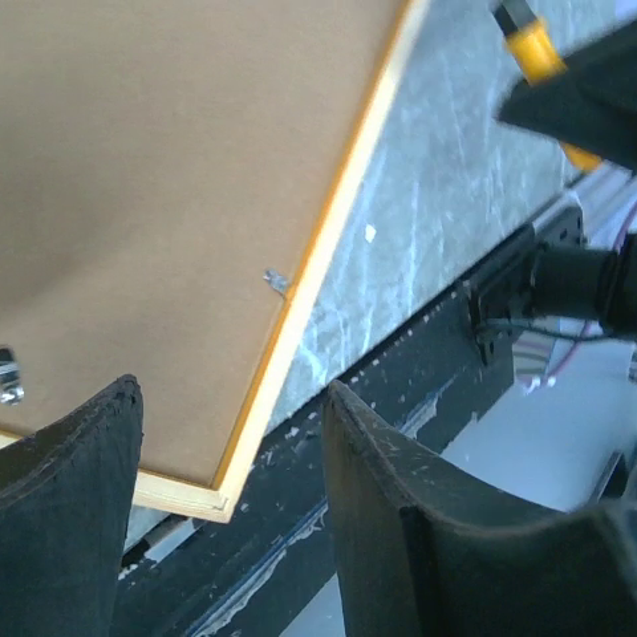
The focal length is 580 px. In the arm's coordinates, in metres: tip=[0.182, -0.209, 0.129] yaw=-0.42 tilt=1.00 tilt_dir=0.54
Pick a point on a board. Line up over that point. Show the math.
Board: pixel (28, 175)
Where the gripper would land: (61, 338)
Error right in the picture ≈ -0.012 m
Error up in the picture ≈ 0.064 m
Picture right, in the arm's axes = (cos(yaw), sin(yaw)) = (cos(-0.42), sin(-0.42)) = (0.913, -0.408)
Picture up, in the arm's axes = (-sin(yaw), cos(yaw)) = (0.408, 0.913)
Move = error right * picture right + error up * picture up = -0.012 * (0.913, -0.408) + 0.064 * (0.408, 0.913) = (0.015, 0.063) m
Target = tip + move = (0.182, -0.209) + (0.015, 0.063) = (0.197, -0.146) m
Distance to move = sqrt(0.015^2 + 0.063^2) = 0.065 m
Lined up before moving (within 0.02 m)? 0.065 >= 0.02, so no
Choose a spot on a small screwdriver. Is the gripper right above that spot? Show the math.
Small screwdriver: pixel (540, 63)
Where the gripper would land: (61, 338)
Error right in the picture ≈ 0.166 m
Error up in the picture ≈ 0.117 m
Picture right, in the arm's axes = (cos(yaw), sin(yaw)) = (cos(-0.42), sin(-0.42)) = (0.913, -0.408)
Picture up, in the arm's axes = (-sin(yaw), cos(yaw)) = (0.408, 0.913)
Move = error right * picture right + error up * picture up = 0.166 * (0.913, -0.408) + 0.117 * (0.408, 0.913) = (0.199, 0.039) m
Target = tip + move = (0.182, -0.209) + (0.199, 0.039) = (0.381, -0.170) m
Distance to move = sqrt(0.199^2 + 0.039^2) = 0.203 m
Lined up (within 0.02 m)? 0.203 >= 0.02, so no
